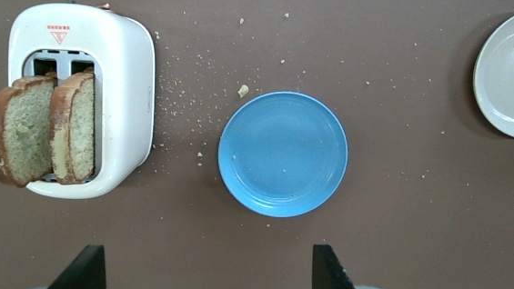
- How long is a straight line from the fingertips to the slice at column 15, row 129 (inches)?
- 10.5in
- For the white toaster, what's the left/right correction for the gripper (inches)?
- 6.7in left
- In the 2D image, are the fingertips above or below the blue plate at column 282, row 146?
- below
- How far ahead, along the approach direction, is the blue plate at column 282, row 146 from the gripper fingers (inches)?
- 15.4in
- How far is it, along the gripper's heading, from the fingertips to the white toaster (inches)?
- 8.8in
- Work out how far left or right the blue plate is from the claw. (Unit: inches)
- 3.5in right
